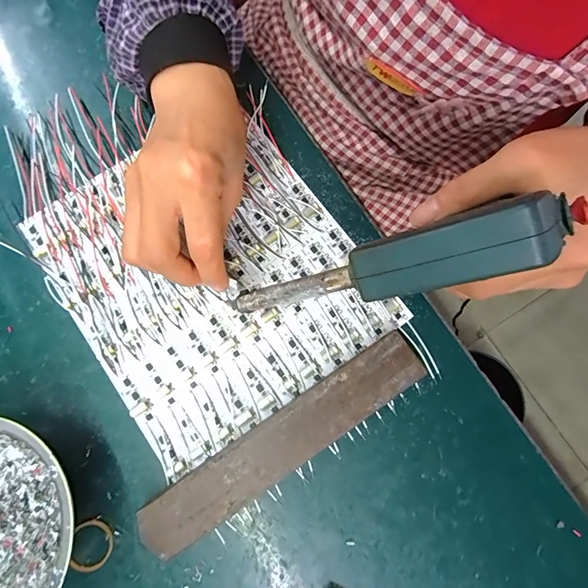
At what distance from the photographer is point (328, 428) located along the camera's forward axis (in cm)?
23.3

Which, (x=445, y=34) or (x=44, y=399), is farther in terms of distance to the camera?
(x=44, y=399)

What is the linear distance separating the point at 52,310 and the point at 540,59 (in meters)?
0.341

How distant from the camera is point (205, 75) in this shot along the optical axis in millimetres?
228

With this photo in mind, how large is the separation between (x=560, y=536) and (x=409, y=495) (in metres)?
0.093

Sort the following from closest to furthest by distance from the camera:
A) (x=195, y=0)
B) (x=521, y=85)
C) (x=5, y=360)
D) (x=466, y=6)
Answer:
(x=466, y=6) → (x=521, y=85) → (x=195, y=0) → (x=5, y=360)

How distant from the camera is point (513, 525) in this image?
9.36 inches

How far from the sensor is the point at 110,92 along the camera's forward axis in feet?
0.992

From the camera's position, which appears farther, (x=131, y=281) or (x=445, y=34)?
(x=131, y=281)

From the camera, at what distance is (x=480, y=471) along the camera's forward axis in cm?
24.3

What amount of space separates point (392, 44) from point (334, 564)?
31.6 centimetres

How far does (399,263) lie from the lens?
0.545 ft

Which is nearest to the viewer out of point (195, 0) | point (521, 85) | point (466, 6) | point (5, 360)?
point (466, 6)

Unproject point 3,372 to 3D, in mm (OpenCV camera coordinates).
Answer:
(-207, 56, 258)

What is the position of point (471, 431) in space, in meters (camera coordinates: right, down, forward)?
(0.118, 0.091, 0.248)

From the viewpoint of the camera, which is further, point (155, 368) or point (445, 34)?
point (155, 368)

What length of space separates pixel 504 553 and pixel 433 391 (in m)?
0.105

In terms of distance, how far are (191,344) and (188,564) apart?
0.452ft

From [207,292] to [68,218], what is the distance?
121mm

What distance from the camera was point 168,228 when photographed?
20.9cm

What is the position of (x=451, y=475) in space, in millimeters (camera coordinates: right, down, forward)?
(101, 117, 241)

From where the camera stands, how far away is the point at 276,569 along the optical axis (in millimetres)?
230

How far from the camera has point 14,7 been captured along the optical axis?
1.063 ft
